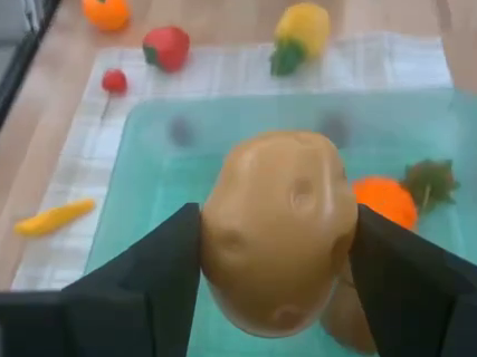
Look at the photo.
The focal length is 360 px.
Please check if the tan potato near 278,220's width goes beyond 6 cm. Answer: no
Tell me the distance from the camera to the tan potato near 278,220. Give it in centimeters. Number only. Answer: 8.9
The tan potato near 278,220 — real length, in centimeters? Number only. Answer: 5.6
